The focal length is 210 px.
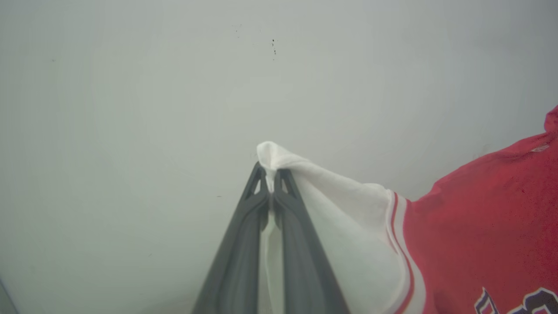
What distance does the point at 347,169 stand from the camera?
0.591 m

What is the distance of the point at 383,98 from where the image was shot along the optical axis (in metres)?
0.575

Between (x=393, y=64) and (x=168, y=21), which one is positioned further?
(x=393, y=64)

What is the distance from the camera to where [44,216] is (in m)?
0.511

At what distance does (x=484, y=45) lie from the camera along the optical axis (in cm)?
58.5

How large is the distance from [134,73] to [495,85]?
100.2 centimetres

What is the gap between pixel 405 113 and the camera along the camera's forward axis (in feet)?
1.929

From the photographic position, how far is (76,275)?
1.783ft

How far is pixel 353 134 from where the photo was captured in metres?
0.579

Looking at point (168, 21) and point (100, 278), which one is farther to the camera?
point (100, 278)

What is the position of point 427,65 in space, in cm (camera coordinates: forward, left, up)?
(57.6, -41.2, 23.3)

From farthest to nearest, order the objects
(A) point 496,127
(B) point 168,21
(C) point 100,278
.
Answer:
(A) point 496,127 > (C) point 100,278 > (B) point 168,21

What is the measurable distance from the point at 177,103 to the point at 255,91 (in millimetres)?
193

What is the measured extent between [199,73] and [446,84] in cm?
67.8

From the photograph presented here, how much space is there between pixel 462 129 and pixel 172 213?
861 mm

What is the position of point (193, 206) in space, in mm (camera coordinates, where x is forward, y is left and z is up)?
(554, 224, -149)

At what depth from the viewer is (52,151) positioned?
0.492 meters

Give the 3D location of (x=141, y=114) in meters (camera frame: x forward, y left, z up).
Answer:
(0.509, 0.332, 0.084)

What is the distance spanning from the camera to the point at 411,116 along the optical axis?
0.591 metres

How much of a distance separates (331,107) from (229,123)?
271 millimetres

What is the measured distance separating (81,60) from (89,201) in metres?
0.347

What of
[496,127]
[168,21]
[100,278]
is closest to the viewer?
[168,21]

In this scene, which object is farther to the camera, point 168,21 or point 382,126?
point 382,126
